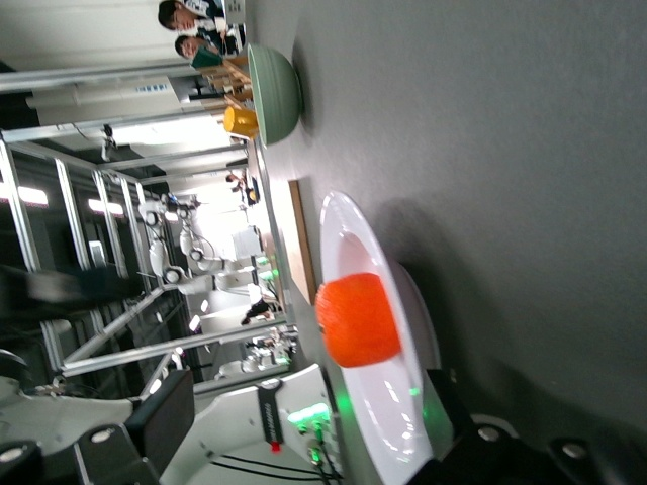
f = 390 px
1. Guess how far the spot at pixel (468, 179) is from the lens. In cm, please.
around 17.4 centimeters
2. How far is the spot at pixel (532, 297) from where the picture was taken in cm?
around 14.7 centimeters
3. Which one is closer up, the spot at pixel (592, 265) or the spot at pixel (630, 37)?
the spot at pixel (630, 37)
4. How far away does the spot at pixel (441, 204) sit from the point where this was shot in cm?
around 20.2 centimeters
